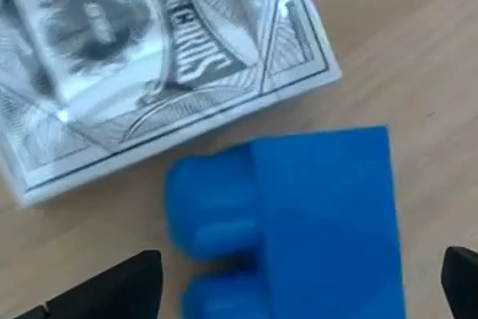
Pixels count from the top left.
Operator: In this image, how far are the gripper's fingertips from the white printed packet seen at (119, 42)?
Robot: 70 mm
Operator: I want to know the distance between the gripper fingertips and the blue brick seen at (289, 256).
Robot: 4 mm
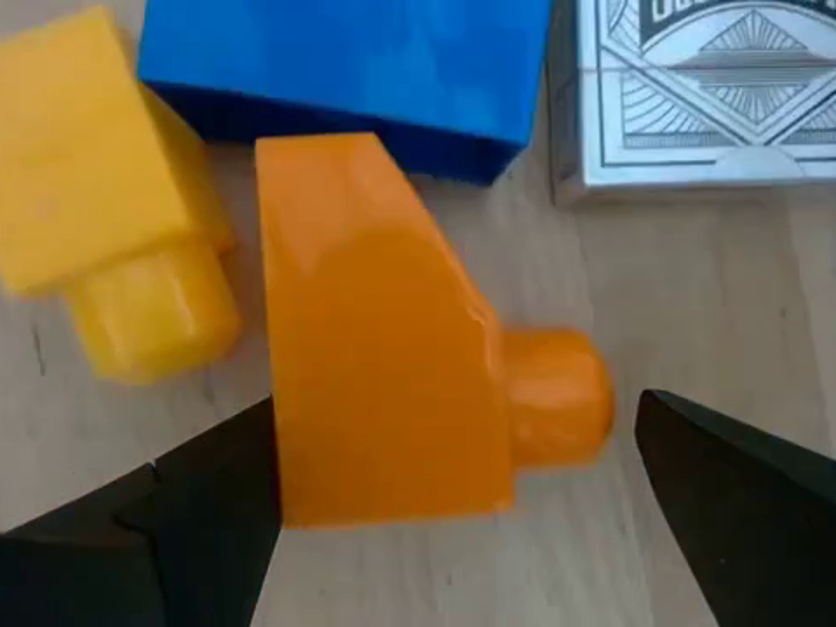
Operator: In this image, how far are the gripper's fingertips from the yellow brick seen at (80, 182)?
Robot: 77 mm
Operator: I want to know the distance between the gripper fingertips and the blue brick seen at (349, 72).
Robot: 64 mm
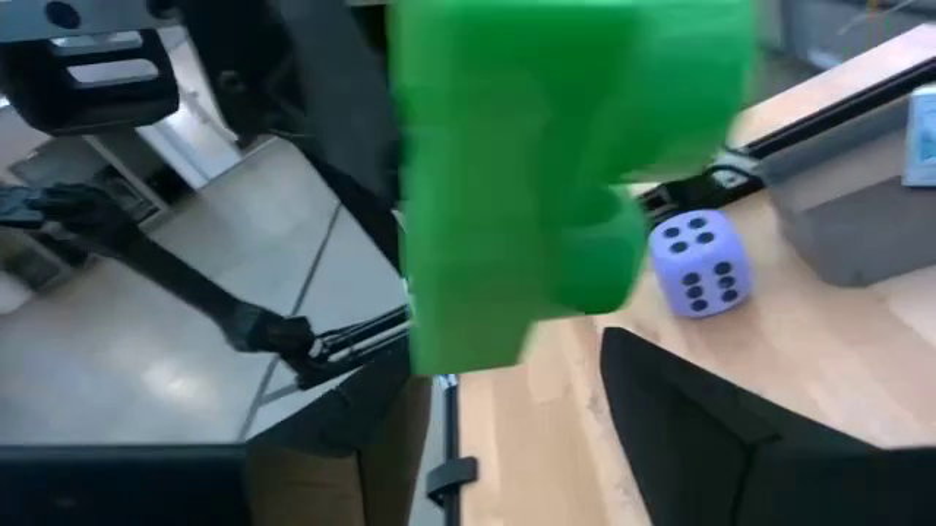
Operator: In this image, how far are the gripper's fingertips from the purple die?
Robot: 387 mm
